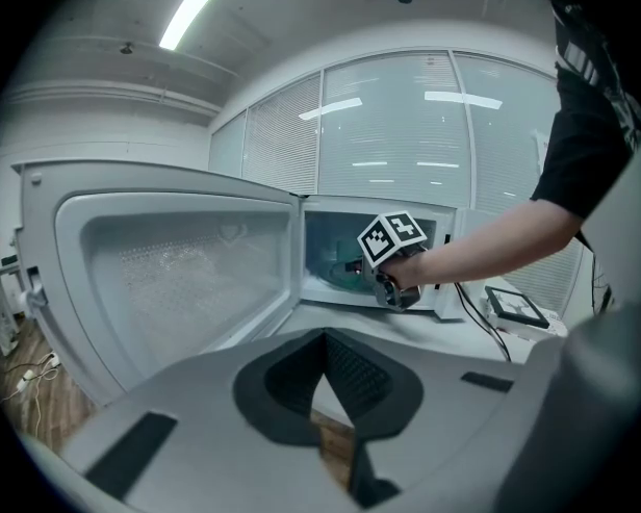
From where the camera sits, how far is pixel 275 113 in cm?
123.3

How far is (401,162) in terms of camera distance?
2.786 ft

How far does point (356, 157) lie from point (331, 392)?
1.222 metres

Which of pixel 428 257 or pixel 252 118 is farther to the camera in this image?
pixel 252 118

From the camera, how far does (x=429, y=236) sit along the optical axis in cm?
29.6

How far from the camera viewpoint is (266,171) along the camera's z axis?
141.3 cm

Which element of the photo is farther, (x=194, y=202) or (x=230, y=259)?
(x=230, y=259)

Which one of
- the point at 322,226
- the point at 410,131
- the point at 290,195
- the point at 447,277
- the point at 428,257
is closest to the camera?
the point at 447,277

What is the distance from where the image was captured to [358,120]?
904 mm

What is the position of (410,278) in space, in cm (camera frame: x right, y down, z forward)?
(14.8, 3.7, 23.7)

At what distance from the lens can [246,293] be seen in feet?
0.672

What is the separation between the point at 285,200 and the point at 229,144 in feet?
7.584

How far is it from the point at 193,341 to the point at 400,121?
1.354 meters

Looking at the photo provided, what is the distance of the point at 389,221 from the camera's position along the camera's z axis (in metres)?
0.233

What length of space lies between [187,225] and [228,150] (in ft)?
7.827

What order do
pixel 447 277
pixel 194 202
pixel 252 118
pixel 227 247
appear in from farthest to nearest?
pixel 252 118 > pixel 447 277 > pixel 227 247 > pixel 194 202

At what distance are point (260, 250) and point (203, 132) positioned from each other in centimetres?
323.7

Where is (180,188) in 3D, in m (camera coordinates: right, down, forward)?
(-0.114, -0.055, 0.097)

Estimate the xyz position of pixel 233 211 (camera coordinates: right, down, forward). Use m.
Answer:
(-0.097, -0.049, 0.158)

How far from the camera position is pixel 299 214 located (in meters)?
0.314

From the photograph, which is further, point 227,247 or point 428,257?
point 428,257

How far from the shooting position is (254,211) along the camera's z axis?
188 mm

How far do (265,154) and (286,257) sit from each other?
1.585 m
